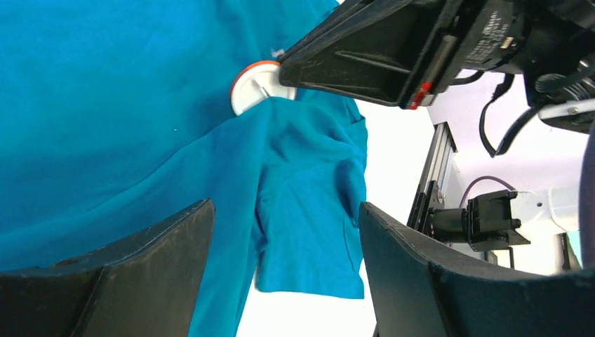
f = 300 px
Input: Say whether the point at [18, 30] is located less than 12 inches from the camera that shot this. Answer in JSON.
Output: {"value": true}
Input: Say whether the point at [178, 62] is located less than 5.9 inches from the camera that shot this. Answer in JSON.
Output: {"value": false}
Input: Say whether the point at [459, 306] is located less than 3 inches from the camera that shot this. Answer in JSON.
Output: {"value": true}
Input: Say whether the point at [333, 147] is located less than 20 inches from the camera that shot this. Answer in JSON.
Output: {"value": true}
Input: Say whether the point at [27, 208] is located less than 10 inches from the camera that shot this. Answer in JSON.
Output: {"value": true}
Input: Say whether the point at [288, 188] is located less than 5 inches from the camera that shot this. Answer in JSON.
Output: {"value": false}
